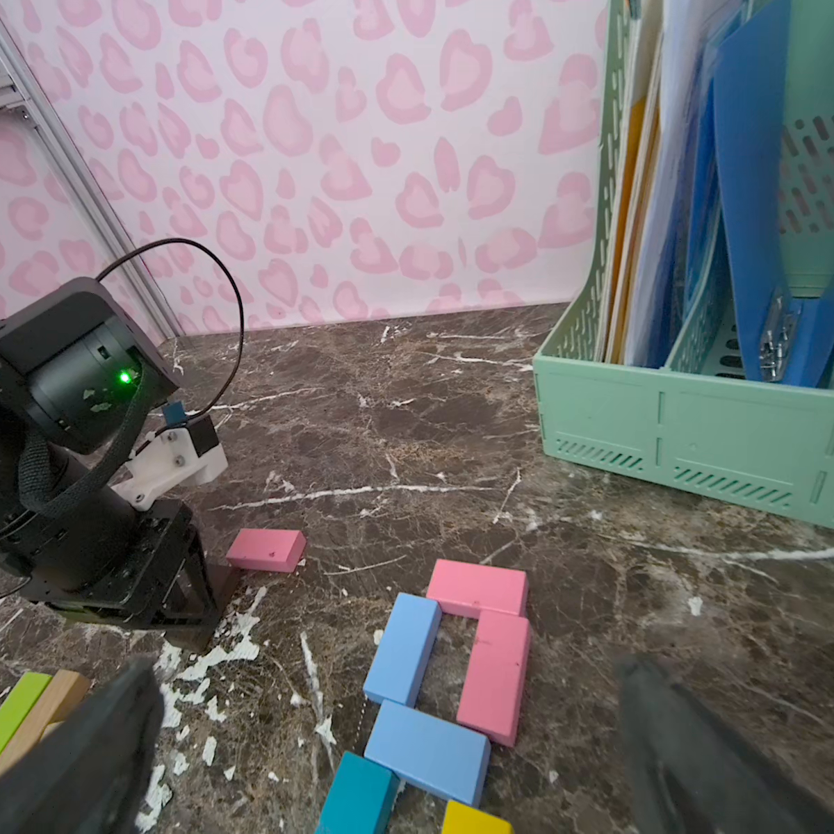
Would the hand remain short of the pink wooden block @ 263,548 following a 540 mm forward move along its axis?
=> No.
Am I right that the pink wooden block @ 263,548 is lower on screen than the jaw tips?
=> No.
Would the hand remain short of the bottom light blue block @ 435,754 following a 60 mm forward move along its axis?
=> Yes.
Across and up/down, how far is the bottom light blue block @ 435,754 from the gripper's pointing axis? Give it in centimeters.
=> right 2.4, down 16.2
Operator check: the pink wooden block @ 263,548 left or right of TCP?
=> left
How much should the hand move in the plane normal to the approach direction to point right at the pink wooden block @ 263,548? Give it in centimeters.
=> left 10.2, down 17.1
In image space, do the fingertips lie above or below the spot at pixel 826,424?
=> Below.
